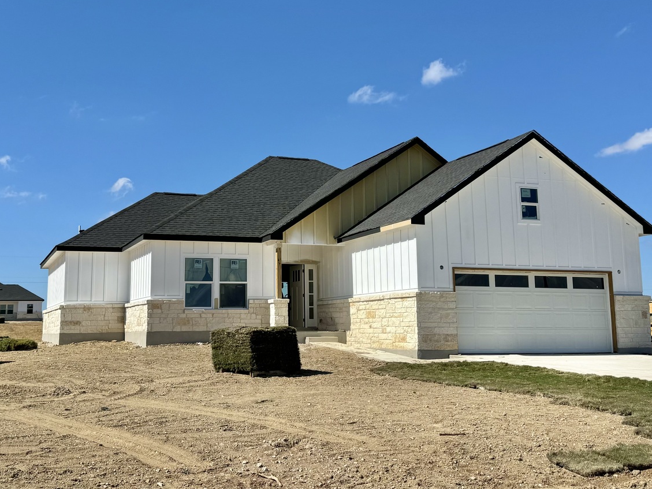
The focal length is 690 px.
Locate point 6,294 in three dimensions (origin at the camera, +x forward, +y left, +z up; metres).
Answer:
(76.47, 34.73, -5.44)

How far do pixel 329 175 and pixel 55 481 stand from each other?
846 inches

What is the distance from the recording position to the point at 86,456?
22.7ft

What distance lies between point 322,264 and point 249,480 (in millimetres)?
17316

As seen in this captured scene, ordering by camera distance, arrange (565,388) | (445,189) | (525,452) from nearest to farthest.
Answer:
(525,452) < (565,388) < (445,189)

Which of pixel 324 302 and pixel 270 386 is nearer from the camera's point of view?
pixel 270 386

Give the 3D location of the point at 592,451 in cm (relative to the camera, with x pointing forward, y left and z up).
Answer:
(713, -277, -215)

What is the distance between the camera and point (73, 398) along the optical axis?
417 inches

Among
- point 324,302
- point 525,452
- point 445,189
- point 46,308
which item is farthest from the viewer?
point 46,308

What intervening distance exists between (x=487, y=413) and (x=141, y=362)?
8.87 m

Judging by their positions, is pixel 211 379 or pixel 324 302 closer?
pixel 211 379

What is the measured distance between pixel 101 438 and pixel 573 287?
15041mm

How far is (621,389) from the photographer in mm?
11670

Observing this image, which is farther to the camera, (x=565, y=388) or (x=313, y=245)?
(x=313, y=245)

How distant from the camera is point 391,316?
1848 cm

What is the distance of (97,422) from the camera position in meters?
8.66

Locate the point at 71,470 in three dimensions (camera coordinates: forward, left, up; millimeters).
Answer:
(6383, 2304, -2050)

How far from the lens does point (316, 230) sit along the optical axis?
2143cm

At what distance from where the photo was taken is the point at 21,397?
35.3ft

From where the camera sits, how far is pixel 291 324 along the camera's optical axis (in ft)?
79.0

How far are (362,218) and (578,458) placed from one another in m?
15.6

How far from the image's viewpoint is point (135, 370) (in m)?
14.2

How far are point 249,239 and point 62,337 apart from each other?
7.23 meters
